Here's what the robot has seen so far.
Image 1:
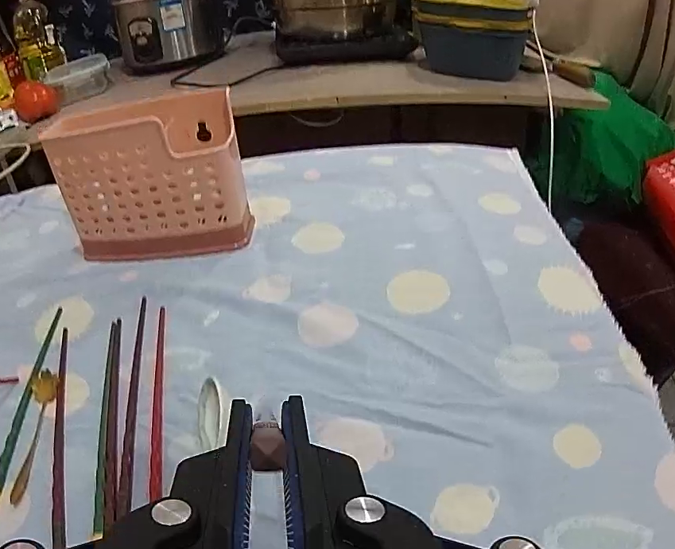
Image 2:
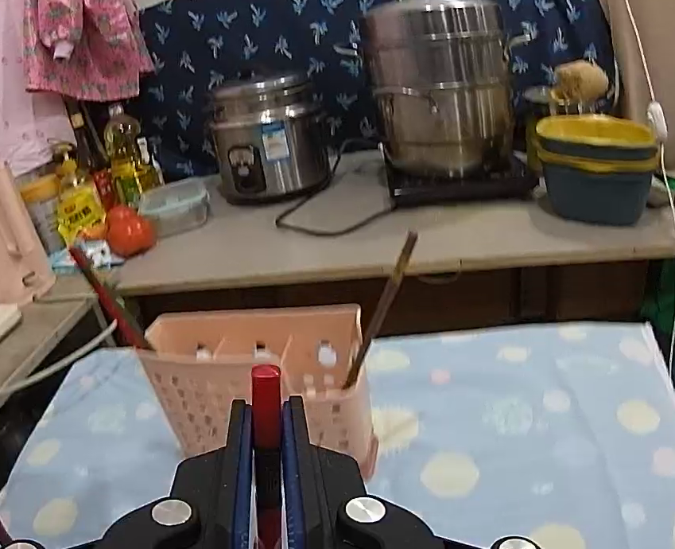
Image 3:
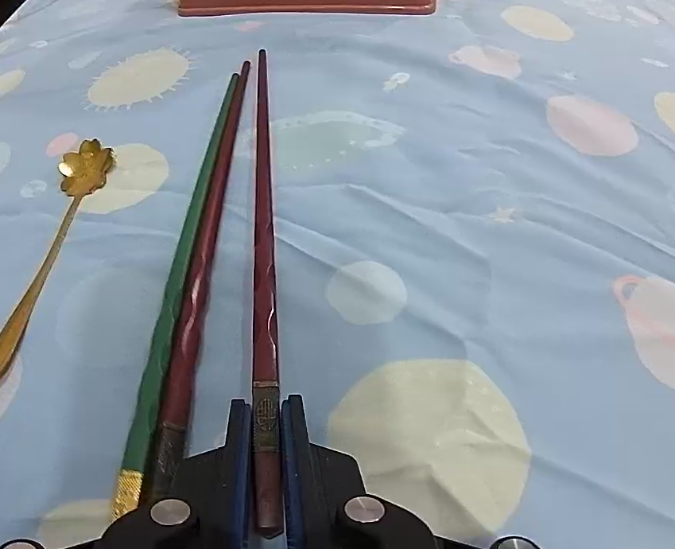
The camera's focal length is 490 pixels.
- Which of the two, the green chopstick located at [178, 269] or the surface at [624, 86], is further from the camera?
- The surface at [624, 86].
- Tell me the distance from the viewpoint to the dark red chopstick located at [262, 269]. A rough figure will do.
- 0.15 m.
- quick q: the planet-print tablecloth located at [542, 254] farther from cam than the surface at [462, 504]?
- Yes.
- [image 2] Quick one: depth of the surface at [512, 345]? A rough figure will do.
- 0.55 m.
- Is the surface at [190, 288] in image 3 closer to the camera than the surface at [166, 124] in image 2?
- Yes.
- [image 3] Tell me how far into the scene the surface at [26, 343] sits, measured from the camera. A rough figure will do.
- 0.14 m.
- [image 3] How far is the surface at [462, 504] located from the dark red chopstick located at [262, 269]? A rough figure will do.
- 0.09 m.
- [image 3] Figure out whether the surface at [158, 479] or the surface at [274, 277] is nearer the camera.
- The surface at [158, 479].
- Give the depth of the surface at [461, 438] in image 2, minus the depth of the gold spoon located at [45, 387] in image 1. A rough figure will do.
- 0.11 m.
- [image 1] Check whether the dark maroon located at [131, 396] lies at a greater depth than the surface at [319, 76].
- No.
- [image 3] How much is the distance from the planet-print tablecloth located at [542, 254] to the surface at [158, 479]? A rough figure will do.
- 0.14 m.
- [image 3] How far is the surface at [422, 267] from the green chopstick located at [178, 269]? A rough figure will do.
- 0.08 m.
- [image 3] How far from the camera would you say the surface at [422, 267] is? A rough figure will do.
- 0.16 m.
